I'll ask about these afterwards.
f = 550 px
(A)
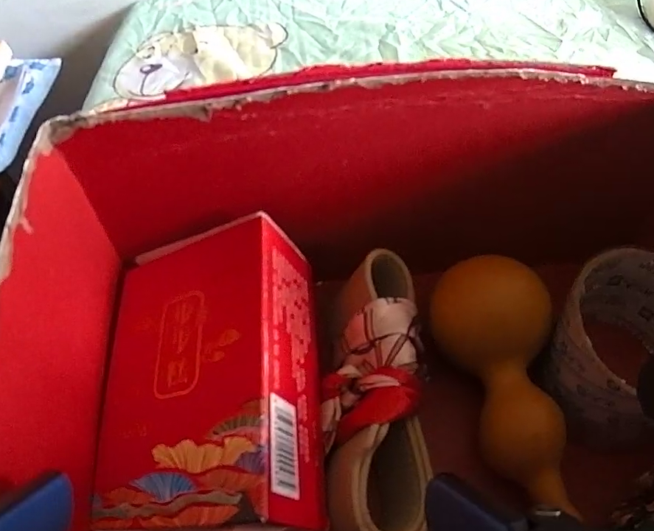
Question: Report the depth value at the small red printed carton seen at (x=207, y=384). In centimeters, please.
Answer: ~20 cm

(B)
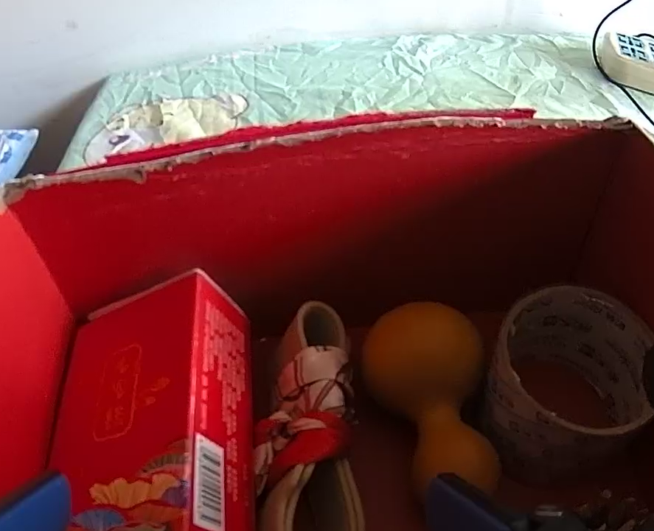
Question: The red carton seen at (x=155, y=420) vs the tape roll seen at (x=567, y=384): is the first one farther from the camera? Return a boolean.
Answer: False

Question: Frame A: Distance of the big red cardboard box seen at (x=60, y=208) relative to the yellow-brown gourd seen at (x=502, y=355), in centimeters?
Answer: ~19 cm

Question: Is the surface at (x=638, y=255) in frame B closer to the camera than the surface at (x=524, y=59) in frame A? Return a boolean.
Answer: True

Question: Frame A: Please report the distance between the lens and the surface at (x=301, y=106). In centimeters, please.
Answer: ~21 cm

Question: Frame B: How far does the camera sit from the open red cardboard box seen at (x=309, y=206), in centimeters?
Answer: ~24 cm

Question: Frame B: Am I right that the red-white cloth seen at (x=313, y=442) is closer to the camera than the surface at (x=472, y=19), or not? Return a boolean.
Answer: True

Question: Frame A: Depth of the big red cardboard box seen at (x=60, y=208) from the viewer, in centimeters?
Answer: ~20 cm

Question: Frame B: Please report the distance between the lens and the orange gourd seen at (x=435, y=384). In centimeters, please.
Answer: ~23 cm

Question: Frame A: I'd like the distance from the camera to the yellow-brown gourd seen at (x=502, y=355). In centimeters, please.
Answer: ~23 cm

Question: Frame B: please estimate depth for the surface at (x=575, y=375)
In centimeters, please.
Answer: ~28 cm

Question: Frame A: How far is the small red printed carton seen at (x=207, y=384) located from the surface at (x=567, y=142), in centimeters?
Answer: ~19 cm

